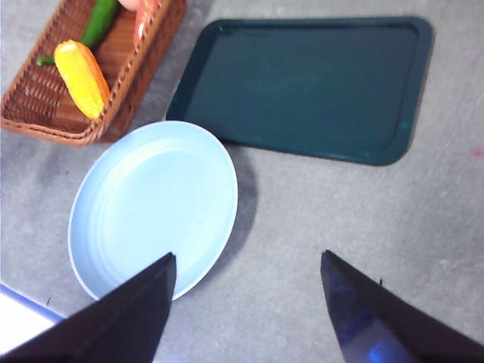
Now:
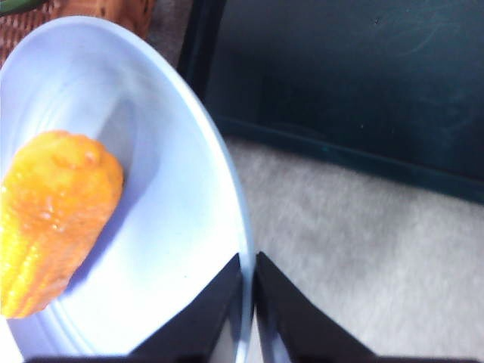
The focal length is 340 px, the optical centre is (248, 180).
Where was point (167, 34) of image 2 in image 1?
[164, 83]
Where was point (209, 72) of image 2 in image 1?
[190, 102]
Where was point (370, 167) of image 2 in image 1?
[282, 147]
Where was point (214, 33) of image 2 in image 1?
[196, 82]
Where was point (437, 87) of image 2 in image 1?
[315, 107]
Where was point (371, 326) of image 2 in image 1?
[282, 234]
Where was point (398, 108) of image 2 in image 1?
[297, 117]
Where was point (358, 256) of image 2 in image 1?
[275, 196]
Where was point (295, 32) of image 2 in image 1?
[244, 83]
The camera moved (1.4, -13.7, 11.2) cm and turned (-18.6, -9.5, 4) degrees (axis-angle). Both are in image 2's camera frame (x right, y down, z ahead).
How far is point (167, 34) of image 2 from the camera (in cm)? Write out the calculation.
Same point in image 1: (164, 83)
Lens distortion: small
With the camera's turn undone = (164, 83) rotated by (18.6, 9.5, -4) degrees = (202, -43)
Shift in y = -43 − 34 = -77 px
Pixels from centre = -43 − 180 = -223 px
Depth = (focal length × move down − pixels from centre × move ahead) ÷ shift = (340 × (-13.7) − (-223) × 11.2) ÷ (-77) = (-4658 − (-2497.6)) ÷ (-77) = -2160.4 ÷ (-77) = 28.1 cm
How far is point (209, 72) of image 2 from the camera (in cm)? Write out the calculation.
Same point in image 1: (190, 102)
Lens distortion: small
With the camera's turn undone = (190, 102) rotated by (18.6, 9.5, -4) degrees = (233, -23)
Shift in y = -23 − 72 = -95 px
Pixels from centre = -23 − 180 = -203 px
Depth = (focal length × move down − pixels from centre × move ahead) ÷ shift = (340 × (-13.7) − (-203) × 11.2) ÷ (-95) = (-4658 − (-2273.6)) ÷ (-95) = -2384.4 ÷ (-95) = 25.1 cm
